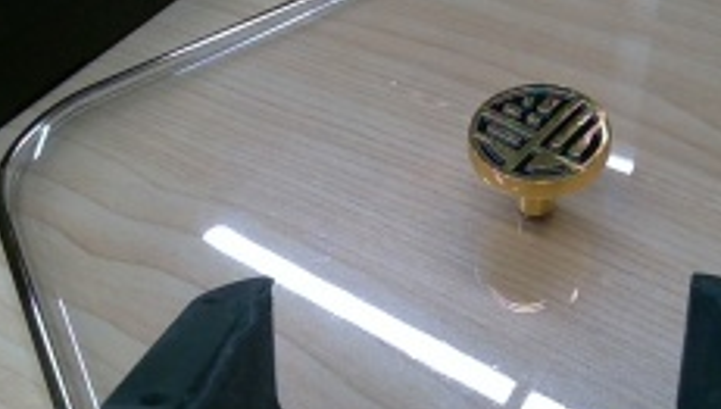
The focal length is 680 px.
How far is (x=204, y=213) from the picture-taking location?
198 millimetres

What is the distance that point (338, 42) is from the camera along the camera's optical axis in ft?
0.792

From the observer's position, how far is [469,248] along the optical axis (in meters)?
0.174

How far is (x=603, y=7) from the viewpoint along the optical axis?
23.1 centimetres

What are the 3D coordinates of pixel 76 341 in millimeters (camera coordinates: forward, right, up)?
(176, -72, -35)

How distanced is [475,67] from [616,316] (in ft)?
0.328

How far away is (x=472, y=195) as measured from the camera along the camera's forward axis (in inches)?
7.30

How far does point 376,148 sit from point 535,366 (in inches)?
3.31

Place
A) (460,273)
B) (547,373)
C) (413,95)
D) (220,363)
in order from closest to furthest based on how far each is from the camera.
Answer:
(220,363)
(547,373)
(460,273)
(413,95)

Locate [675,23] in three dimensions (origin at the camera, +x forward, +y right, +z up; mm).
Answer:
(219, 103, 59)

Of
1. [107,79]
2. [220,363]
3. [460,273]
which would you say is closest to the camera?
[220,363]

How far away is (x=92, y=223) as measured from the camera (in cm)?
20.3

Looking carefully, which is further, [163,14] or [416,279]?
[163,14]

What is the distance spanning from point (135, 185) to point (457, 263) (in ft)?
0.333

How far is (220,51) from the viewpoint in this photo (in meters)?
0.248

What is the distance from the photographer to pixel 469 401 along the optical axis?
14.6 cm

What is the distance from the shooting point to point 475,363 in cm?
15.2

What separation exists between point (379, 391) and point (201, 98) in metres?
0.125

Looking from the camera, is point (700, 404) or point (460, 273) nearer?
point (700, 404)

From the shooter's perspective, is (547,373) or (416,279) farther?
(416,279)

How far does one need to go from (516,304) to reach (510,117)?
0.045m

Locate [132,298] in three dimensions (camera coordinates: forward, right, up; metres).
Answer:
(0.182, -0.059, -0.025)

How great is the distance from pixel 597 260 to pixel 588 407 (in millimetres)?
40
